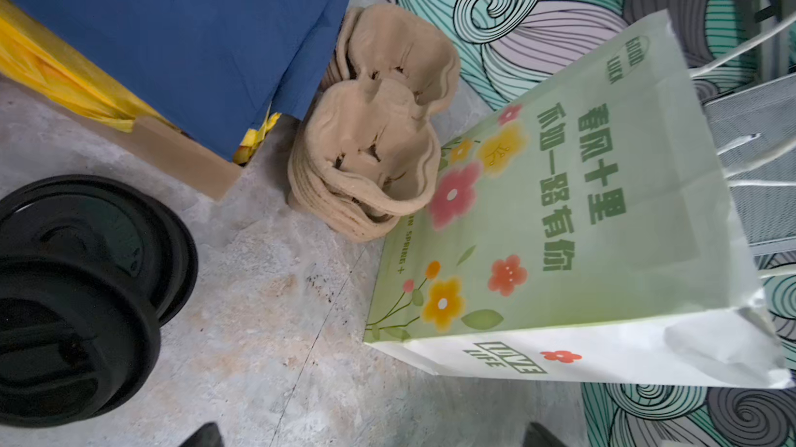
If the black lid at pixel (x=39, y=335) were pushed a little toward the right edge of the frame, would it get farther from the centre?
No.

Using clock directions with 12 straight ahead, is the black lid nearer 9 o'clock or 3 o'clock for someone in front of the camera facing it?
3 o'clock.

